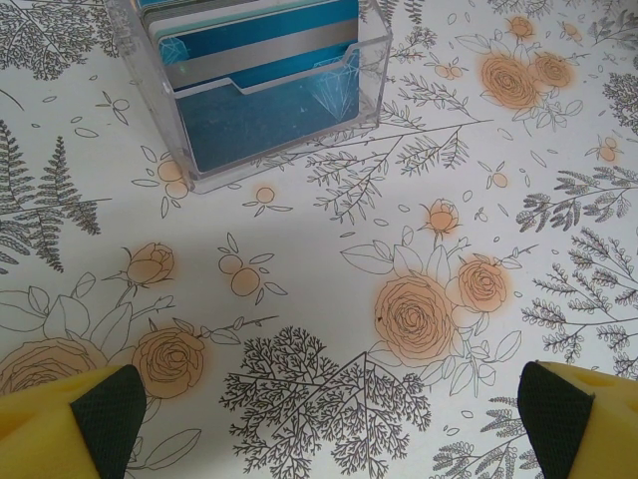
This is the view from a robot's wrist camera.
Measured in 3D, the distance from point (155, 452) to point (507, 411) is 147mm.
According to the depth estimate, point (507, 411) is 172mm from the camera.
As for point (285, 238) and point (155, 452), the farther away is point (285, 238).
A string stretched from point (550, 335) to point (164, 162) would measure 203mm.
